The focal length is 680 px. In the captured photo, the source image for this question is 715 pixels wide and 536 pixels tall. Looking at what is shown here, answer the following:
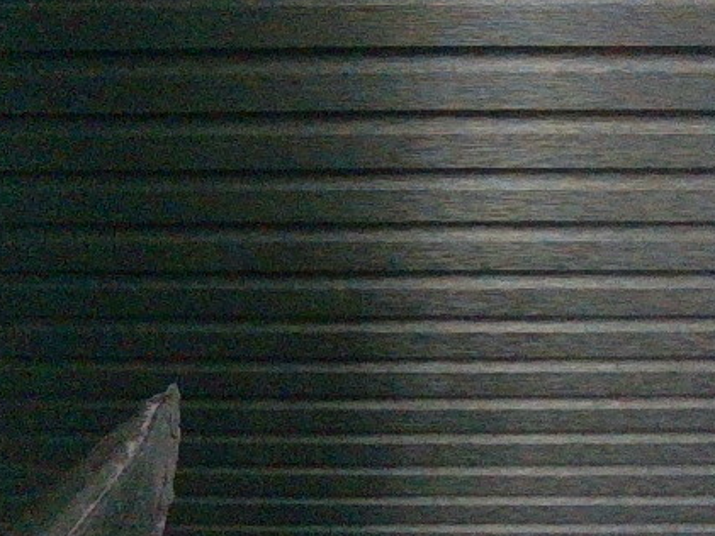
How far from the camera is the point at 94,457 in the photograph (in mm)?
87

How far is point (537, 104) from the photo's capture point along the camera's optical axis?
24.3 centimetres

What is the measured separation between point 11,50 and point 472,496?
0.286 meters

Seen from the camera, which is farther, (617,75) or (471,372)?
(471,372)

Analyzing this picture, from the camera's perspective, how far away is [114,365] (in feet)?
1.032

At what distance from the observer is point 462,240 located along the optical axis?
0.275 m

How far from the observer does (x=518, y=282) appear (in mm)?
285

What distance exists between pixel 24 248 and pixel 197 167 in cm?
8.6

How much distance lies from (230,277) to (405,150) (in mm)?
93

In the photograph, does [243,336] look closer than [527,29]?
No

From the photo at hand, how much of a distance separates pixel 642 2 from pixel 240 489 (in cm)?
28.9

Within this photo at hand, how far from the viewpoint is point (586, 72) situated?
0.237 m

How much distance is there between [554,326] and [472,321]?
36 mm

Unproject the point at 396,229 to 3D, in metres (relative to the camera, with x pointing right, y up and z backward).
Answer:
(0.016, 0.016, -0.276)

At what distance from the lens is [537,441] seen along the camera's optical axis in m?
0.330

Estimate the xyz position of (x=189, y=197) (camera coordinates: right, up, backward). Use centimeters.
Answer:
(-6.6, 2.8, -27.1)

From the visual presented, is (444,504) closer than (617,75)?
No

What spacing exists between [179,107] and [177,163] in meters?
0.022

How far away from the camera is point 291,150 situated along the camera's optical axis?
257 mm

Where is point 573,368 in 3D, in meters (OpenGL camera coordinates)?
(0.099, -0.046, -0.308)

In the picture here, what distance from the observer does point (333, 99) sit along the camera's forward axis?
24.6cm
